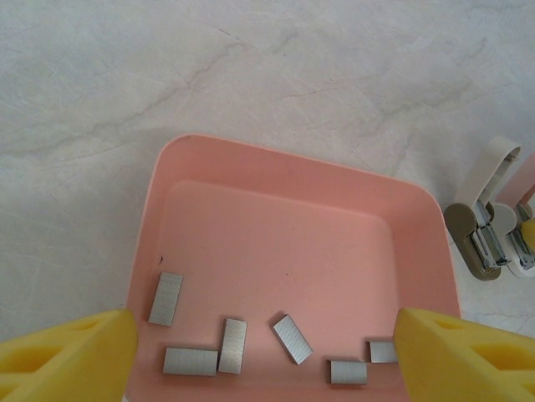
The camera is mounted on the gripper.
The remaining forward travel before the fingers are even with the salmon-pink rectangular plastic tray at (270,234) is 11.5 cm.
The left/right displacement of the salmon-pink rectangular plastic tray at (270,234) relative to the tool tip is 0.4 cm right.
